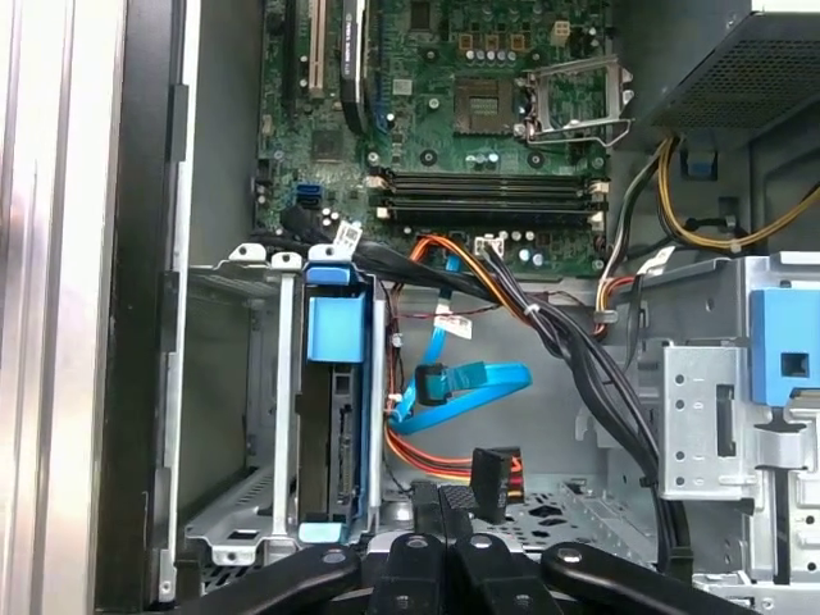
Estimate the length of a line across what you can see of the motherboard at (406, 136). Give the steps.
True size ≈ 23.6 cm
Edge pixels: (259, 134), (605, 140)
Size in the image = sqrt((605 - 259)^2 + (140 - 134)^2) = 346 px
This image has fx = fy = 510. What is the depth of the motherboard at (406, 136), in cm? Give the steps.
Depth = focal length * true size / size in the image = 510 * 23.6 / 346 = 34.8 cm
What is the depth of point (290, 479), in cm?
21.3
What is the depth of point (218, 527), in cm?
21.8
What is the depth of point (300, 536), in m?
0.199
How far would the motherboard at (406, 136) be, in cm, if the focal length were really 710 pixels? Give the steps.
Depth = focal length * true size / size in the image = 710 * 23.6 / 346 = 48.4 cm
